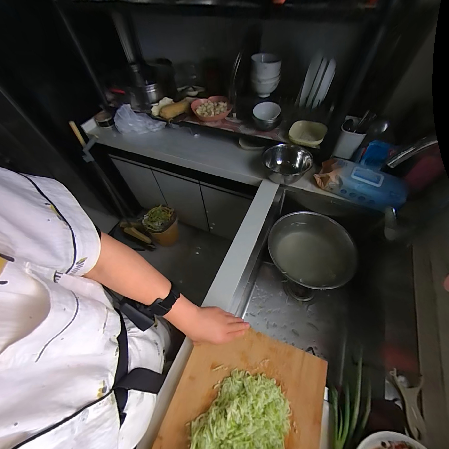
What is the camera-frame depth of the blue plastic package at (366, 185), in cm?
70.3
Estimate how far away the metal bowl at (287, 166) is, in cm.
78.7
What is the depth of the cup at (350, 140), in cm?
74.9
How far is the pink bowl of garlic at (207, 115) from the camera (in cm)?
92.9
